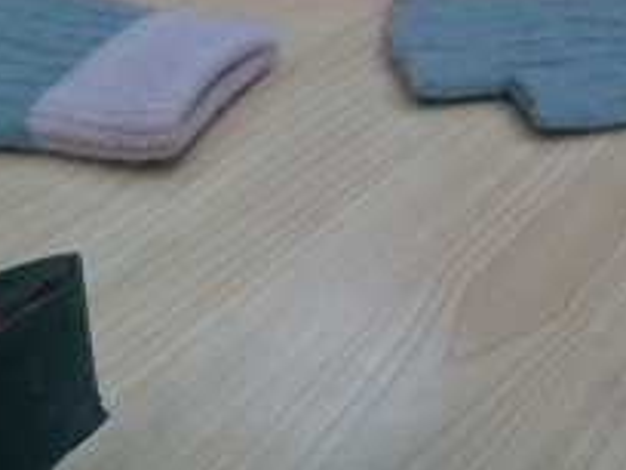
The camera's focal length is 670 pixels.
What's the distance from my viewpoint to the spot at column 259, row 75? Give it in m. 0.253
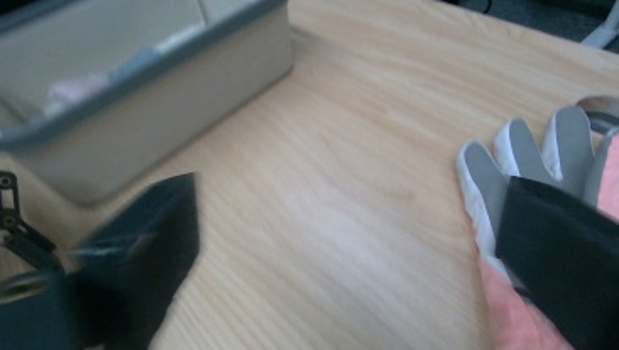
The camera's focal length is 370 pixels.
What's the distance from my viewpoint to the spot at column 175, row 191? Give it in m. 0.080
